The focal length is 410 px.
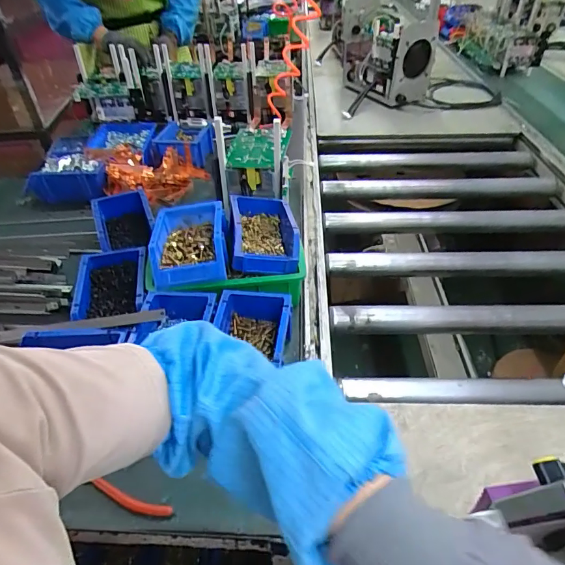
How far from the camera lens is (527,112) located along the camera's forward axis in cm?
136.5

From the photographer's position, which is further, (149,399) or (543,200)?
(543,200)

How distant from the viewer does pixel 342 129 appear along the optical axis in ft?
4.27

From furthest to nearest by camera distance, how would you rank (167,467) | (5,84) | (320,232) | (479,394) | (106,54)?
(5,84) → (106,54) → (320,232) → (479,394) → (167,467)

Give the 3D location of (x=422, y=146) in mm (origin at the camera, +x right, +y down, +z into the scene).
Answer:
(440, -427, 1292)

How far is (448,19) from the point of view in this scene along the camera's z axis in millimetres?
1938

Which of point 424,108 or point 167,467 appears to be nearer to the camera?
point 167,467

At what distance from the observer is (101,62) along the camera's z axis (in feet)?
4.35

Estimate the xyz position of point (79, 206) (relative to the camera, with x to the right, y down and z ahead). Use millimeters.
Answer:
(-440, -164, 888)

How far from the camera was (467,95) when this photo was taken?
1570mm

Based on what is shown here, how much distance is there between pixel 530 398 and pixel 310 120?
3.334ft

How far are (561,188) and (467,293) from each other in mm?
428

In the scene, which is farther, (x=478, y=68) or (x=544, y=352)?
(x=478, y=68)

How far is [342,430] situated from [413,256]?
634 mm

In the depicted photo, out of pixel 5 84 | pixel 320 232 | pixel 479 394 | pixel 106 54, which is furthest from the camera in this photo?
pixel 5 84

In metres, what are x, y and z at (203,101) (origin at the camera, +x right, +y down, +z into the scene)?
(-0.245, -0.560, 1.272)

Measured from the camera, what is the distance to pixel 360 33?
1446mm

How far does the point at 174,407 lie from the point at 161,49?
4.078 feet

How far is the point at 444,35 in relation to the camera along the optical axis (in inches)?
76.90

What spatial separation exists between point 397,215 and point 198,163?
1.747ft

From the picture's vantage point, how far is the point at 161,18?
1.39m

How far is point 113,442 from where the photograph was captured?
0.25 m

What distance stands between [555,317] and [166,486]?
661 millimetres
